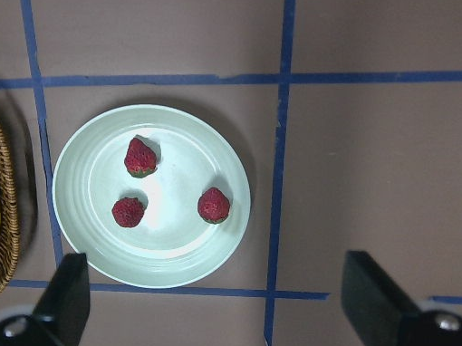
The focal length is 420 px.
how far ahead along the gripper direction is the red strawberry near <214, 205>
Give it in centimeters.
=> 24.0 cm
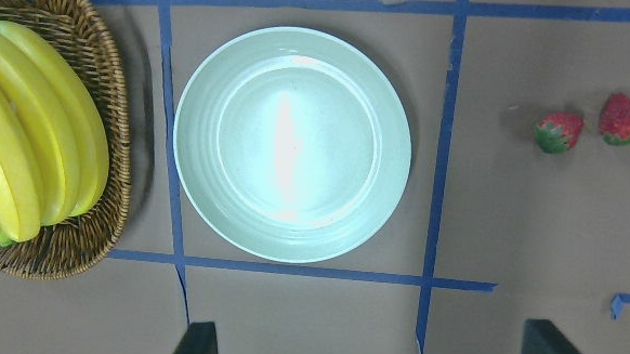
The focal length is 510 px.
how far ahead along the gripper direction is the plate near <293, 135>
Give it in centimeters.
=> 28.4 cm
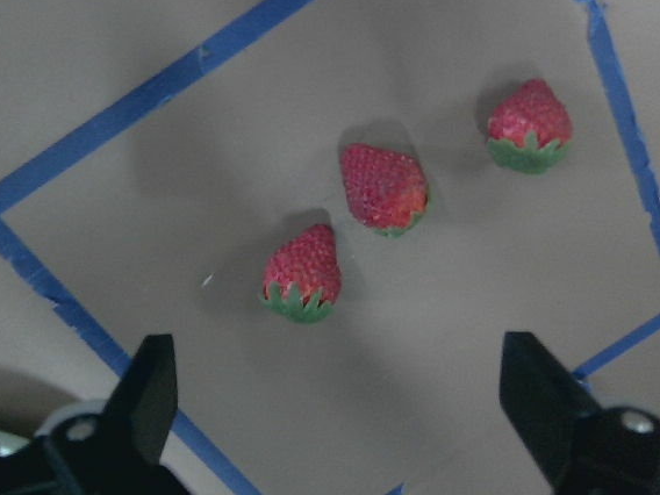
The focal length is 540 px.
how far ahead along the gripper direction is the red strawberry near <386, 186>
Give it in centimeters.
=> 4.7 cm
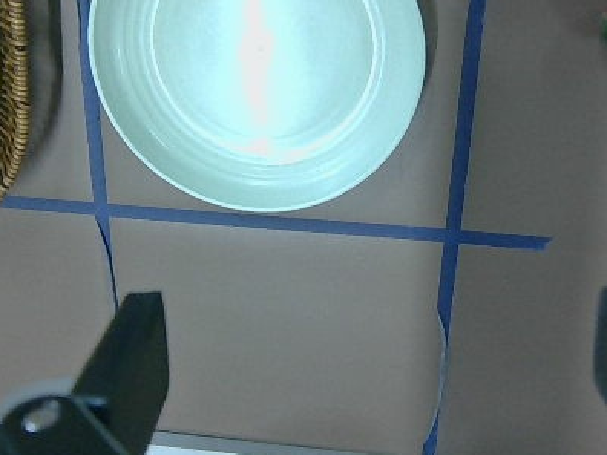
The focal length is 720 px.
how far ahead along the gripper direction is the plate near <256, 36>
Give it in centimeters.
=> 28.3 cm
